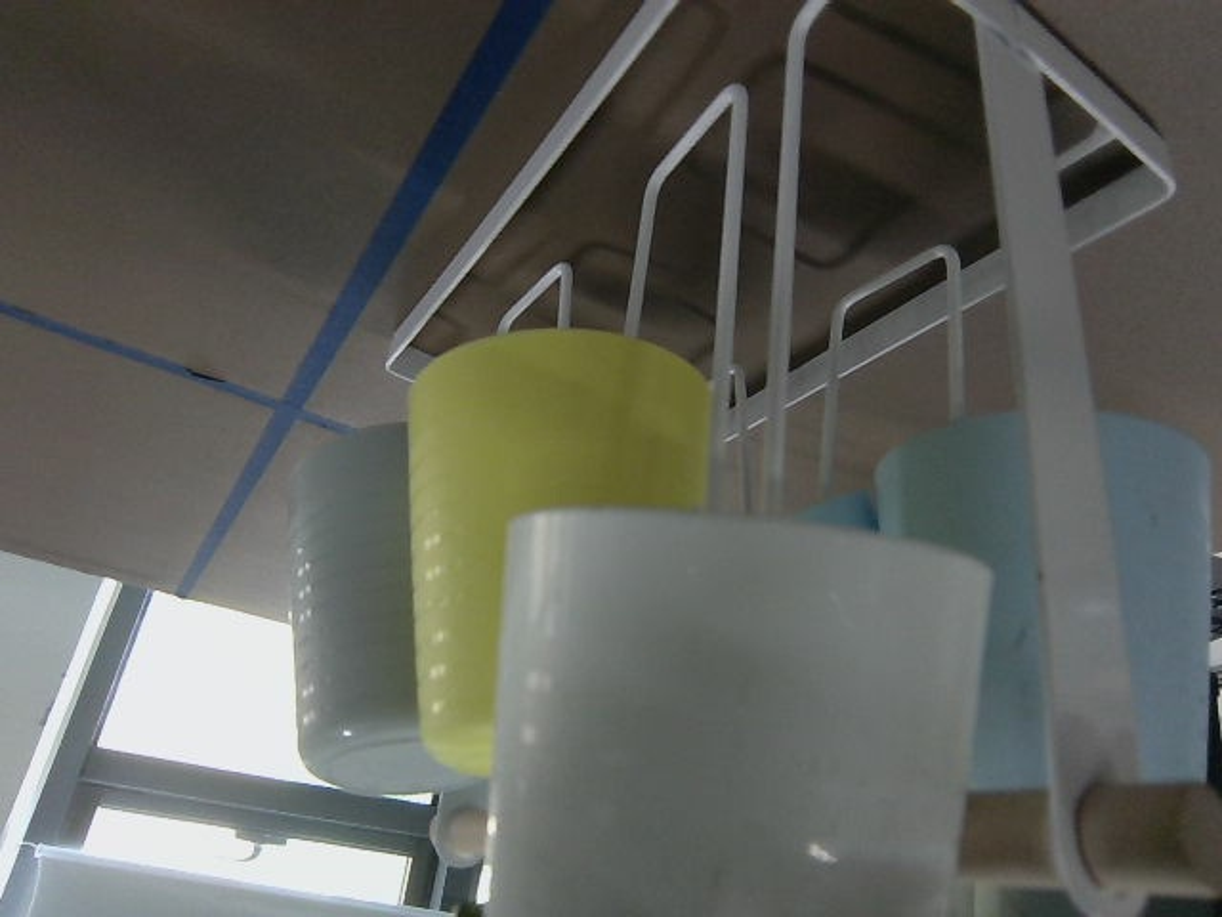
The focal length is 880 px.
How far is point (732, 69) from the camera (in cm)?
21.7
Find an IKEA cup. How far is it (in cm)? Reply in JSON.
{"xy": [747, 726], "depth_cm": 10.0}
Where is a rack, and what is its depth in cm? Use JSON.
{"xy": [1041, 287], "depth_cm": 16.0}
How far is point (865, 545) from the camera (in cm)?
10.4
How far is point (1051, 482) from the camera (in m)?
0.141
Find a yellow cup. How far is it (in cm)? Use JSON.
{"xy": [550, 430], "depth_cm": 17.5}
